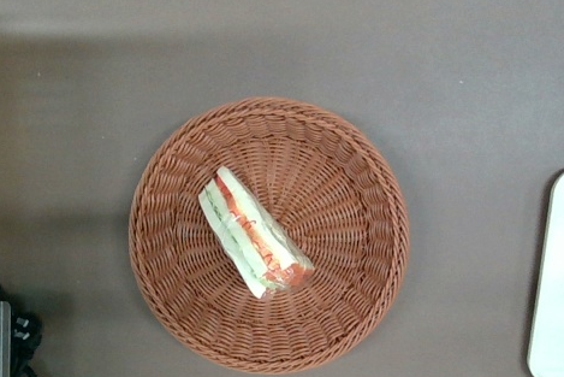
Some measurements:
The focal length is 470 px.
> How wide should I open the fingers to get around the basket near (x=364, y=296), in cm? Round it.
29 cm
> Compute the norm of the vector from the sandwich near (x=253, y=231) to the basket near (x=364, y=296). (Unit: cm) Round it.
16 cm
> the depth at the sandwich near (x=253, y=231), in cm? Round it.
44 cm
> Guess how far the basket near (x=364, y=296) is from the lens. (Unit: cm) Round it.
52 cm
